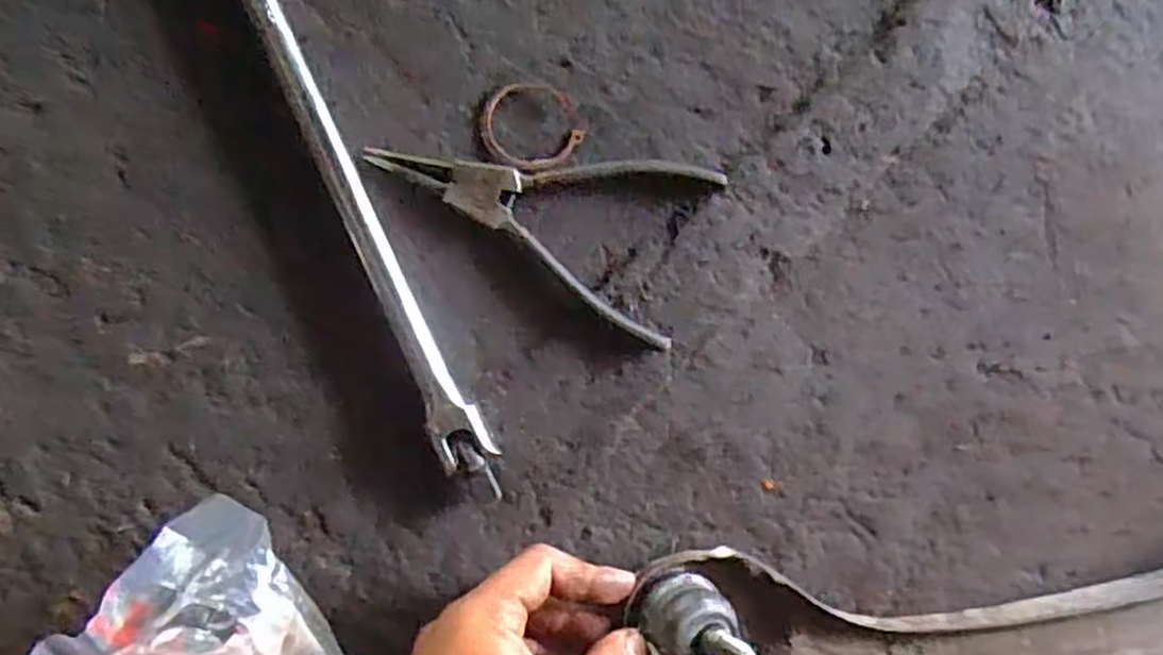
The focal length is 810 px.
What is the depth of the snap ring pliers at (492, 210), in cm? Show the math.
Edges: (361, 155), (726, 182)
Physical span across the line of sight ~ 18.1 cm
Span in pixels = sqrt((726 - 361)**2 + (182 - 155)**2) = 366 px
Depth = focal length * physical span / span in pixels = 810 * 18.1 / 366 = 40.1 cm
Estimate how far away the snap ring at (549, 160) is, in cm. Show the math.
Edges: (477, 129), (586, 129)
Physical span across the line of sight ~ 5.4 cm
Span in pixels = 586 - 477 = 109 px
Depth = focal length * physical span / span in pixels = 810 * 5.4 / 109 = 40.1 cm
